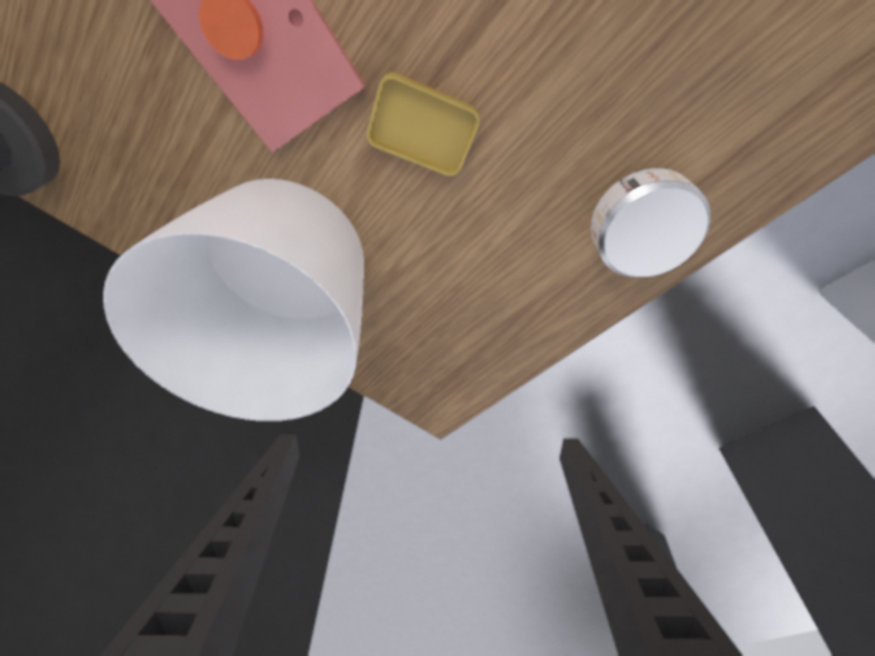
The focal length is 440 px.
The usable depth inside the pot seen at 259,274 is 4.7 inches.
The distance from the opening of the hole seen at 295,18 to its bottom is 0.2 inches.
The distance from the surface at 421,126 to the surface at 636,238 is 7.5 inches.
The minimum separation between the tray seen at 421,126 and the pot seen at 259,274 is 2.5 inches.
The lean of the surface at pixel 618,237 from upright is 90°.
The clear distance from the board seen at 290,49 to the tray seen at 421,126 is 0.4 inches.
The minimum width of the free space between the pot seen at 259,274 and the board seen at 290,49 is 0.9 inches.
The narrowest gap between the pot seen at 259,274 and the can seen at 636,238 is 7.8 inches.
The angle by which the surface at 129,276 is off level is 85°.
